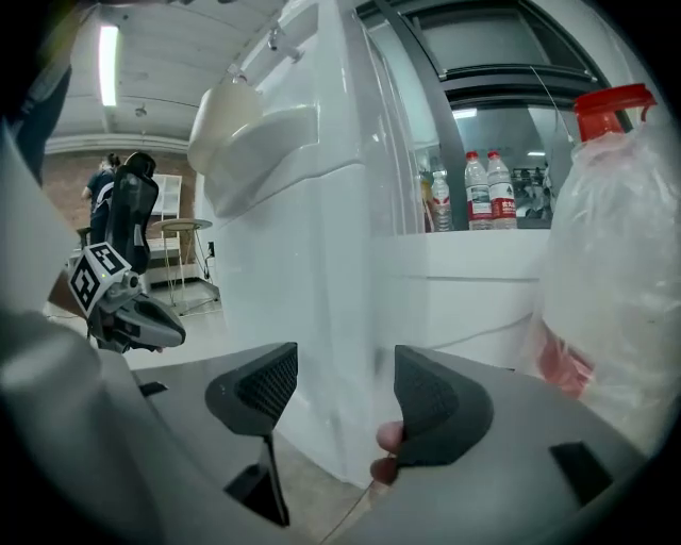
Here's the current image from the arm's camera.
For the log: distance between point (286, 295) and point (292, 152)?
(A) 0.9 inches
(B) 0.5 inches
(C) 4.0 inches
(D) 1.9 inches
C

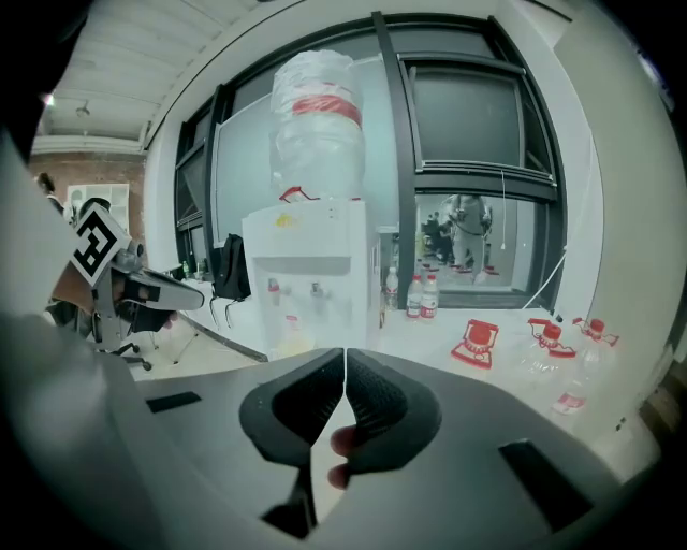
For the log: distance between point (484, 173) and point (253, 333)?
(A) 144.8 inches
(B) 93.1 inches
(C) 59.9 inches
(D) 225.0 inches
C

